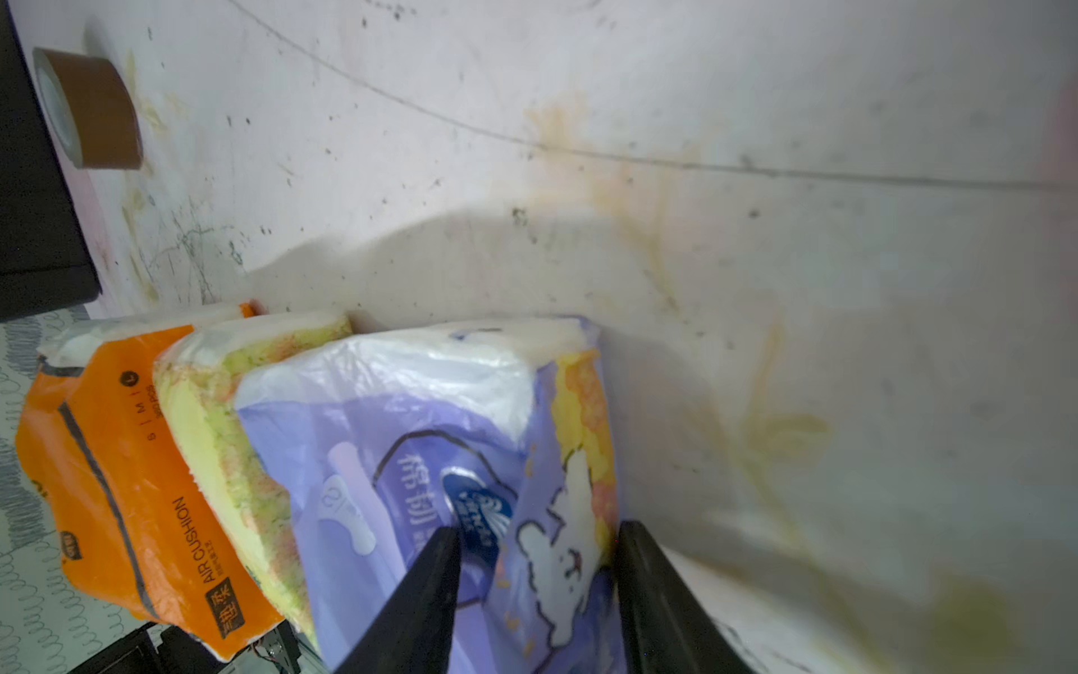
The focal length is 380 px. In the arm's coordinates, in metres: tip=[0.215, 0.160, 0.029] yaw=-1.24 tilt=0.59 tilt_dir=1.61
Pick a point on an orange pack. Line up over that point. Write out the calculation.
Orange pack: at (147, 553)
Spot straight below the gripper: (536, 544)
Offset right in the picture ≈ -0.164 m
Offset up in the picture ≈ -0.056 m
Picture right, in the arm's axes = (cos(yaw), sin(yaw)) = (cos(-1.24), sin(-1.24)) = (0.325, -0.946)
Picture up, in the arm's axes = (-sin(yaw), cos(yaw)) = (0.946, 0.325)
Move = offset right × picture right + offset up × picture up = -0.164 × (0.325, -0.946) + (-0.056) × (0.946, 0.325) = (-0.106, 0.137) m
Goal = tip + move = (0.215, 0.160) + (-0.106, 0.137) = (0.109, 0.297) m
Distance to move = √((-0.106)² + 0.137²) = 0.173 m
Lined up already (within 0.02 m)? 0.173 ≥ 0.02, so no
